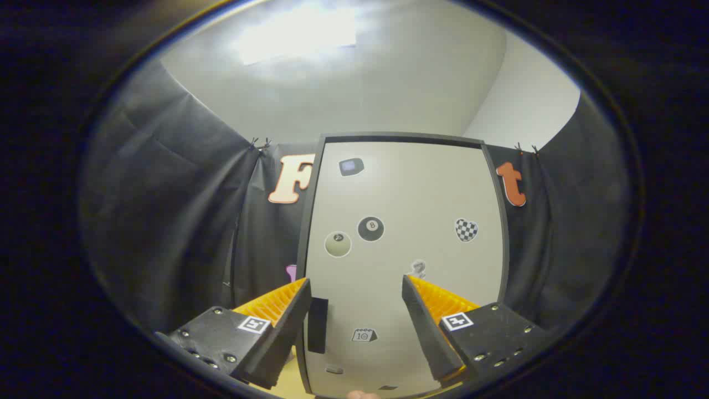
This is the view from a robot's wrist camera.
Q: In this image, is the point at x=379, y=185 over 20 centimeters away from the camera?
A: Yes
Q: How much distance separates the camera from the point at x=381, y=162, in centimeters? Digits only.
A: 33.0
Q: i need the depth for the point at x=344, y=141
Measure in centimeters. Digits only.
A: 35.9
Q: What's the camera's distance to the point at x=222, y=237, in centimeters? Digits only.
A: 68.9
